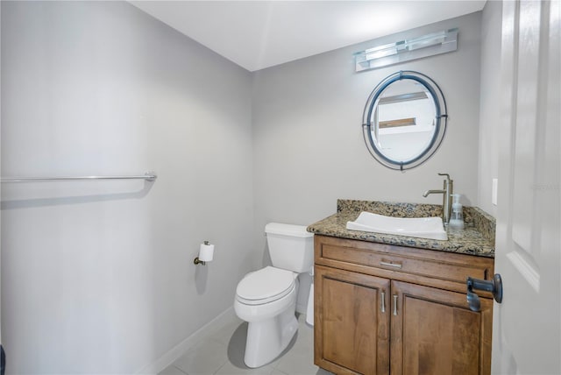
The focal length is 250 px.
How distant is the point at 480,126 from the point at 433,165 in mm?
325

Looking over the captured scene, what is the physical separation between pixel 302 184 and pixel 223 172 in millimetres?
669

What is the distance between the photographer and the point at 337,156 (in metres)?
1.95

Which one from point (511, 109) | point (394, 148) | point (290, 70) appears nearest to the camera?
point (511, 109)

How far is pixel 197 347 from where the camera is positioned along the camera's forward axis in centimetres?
176

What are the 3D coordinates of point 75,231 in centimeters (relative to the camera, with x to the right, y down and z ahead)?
(-98, 21, 118)

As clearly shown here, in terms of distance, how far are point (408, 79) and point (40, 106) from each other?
204 cm

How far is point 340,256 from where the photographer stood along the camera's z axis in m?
1.38

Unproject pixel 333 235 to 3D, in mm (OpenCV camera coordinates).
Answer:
(294, 265, 1371)

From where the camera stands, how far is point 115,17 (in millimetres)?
1318

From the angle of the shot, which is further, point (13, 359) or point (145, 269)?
point (145, 269)

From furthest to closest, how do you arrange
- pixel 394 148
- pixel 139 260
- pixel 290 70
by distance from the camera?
pixel 290 70, pixel 394 148, pixel 139 260

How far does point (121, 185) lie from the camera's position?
1.37 metres

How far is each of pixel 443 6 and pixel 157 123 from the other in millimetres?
1832

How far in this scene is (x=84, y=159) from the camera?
122 cm

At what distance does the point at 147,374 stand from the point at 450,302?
1.72 m

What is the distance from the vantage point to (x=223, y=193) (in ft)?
6.70

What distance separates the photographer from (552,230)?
369 mm

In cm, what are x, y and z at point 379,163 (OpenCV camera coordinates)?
(72, -18, 180)

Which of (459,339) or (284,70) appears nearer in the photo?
(459,339)

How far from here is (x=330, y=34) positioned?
5.59 feet

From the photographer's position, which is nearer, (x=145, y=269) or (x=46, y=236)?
(x=46, y=236)

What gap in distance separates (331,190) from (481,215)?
0.95 metres
